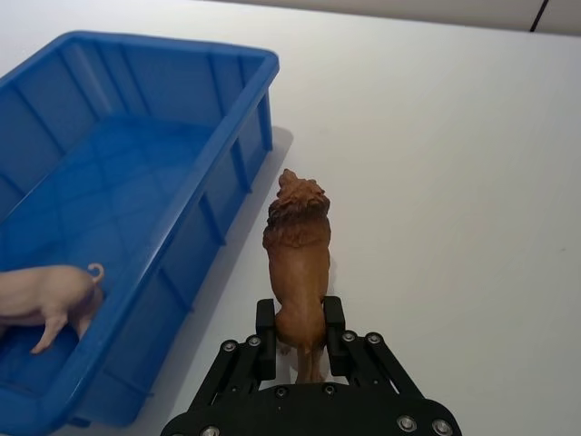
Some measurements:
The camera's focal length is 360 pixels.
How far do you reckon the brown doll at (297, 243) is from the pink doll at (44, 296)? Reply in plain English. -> About 13.2 centimeters, straight-line.
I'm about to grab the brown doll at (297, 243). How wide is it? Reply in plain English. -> Close to 2.8 centimeters.
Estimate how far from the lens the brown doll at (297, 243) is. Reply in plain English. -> That's 16.9 centimeters.
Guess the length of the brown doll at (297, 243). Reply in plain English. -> About 7.9 centimeters, I think.
